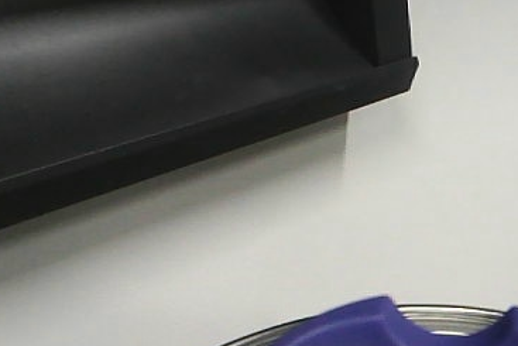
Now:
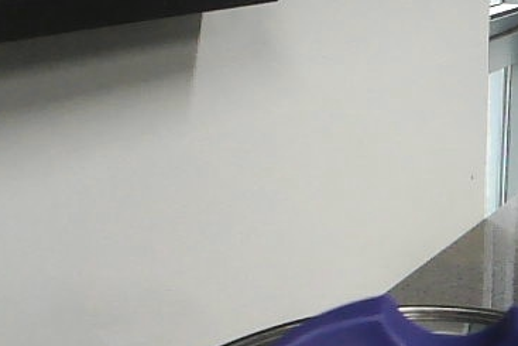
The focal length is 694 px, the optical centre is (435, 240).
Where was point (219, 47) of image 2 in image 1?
[363, 129]
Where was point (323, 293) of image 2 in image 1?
hidden
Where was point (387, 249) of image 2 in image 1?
[516, 286]
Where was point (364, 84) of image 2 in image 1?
[486, 141]
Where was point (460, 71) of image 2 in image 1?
out of view
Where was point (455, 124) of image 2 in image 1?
out of view
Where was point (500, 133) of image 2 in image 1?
out of view
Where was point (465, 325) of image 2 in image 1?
out of view
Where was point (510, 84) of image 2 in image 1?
out of view
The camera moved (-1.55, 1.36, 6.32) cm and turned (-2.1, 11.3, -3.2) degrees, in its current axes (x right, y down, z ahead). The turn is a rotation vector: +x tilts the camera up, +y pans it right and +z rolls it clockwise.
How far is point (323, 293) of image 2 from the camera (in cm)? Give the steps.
Same point in image 1: hidden, so can't triangulate
Estimated depth ≈ 61.6 cm
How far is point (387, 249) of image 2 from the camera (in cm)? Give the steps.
Same point in image 1: (516, 286)
Lens distortion: small
Corrected for the turn = (516, 286) rotated by (2.1, -11.3, 3.2) degrees = (377, 261)
Disparity in y = 261 − 249 = 12 px
Pixels from centre = 261 − 240 = 21 px
Depth = (focal length × move down − pixels from centre × move ahead) / disparity = (694 × 1.36 − 21 × 6.32) / 12 = (943.84 − 132.72) / 12 = 811.12 / 12 = 67.6 cm
